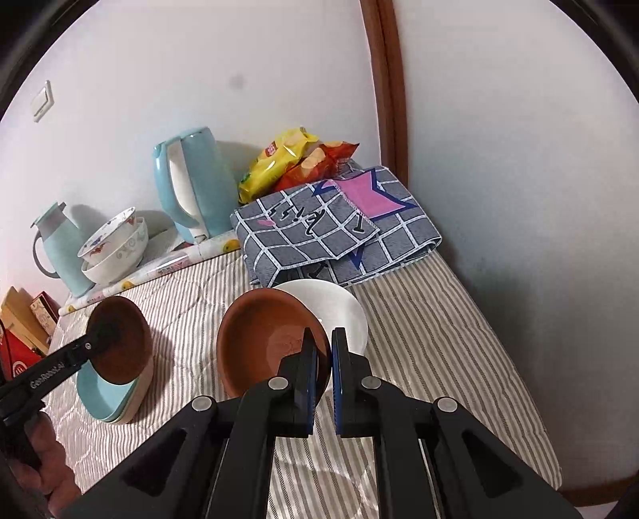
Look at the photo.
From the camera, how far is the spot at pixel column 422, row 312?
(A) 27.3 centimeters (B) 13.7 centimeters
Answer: A
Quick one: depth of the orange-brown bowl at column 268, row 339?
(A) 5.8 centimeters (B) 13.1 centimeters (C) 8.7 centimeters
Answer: B
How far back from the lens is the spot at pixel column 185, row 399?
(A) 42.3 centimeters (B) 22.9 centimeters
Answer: B
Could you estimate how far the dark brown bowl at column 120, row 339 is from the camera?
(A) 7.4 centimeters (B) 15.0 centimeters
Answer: B
